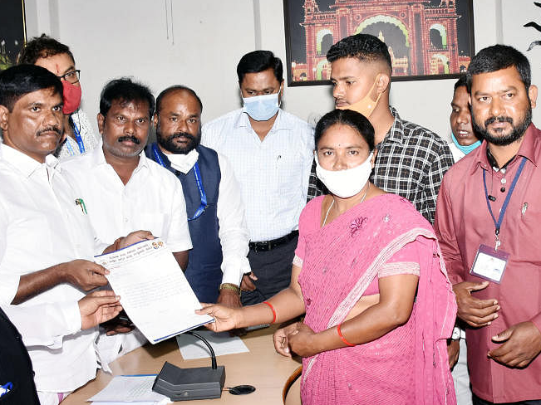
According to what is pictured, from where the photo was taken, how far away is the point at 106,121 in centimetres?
297

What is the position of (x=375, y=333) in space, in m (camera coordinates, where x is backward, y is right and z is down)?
(-1.86, 0.32, 0.40)

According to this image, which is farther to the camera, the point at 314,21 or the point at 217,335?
the point at 314,21

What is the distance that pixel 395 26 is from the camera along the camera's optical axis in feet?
16.3

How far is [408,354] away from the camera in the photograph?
1.95 meters

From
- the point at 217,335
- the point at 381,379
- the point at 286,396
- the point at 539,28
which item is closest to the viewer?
the point at 381,379

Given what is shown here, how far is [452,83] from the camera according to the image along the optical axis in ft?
16.2

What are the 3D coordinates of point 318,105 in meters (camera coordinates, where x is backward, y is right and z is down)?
(-5.10, 0.41, -0.80)

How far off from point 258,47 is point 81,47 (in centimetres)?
147

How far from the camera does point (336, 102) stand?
111 inches

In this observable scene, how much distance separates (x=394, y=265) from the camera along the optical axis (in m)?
1.88

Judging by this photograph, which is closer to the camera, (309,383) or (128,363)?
(309,383)

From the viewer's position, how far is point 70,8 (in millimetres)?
5373

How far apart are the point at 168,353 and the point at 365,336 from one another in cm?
106

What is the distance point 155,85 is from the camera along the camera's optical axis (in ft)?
17.5

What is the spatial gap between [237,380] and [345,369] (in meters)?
0.47

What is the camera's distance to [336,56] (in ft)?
9.13

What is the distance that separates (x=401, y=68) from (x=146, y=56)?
2115mm

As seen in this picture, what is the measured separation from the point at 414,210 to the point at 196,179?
1.53 metres

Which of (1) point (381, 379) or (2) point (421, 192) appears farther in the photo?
(2) point (421, 192)

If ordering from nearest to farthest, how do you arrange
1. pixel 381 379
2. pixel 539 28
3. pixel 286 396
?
pixel 381 379
pixel 286 396
pixel 539 28

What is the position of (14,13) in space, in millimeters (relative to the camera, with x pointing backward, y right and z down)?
(-4880, -1853, -1386)

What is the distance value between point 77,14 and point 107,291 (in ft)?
12.6
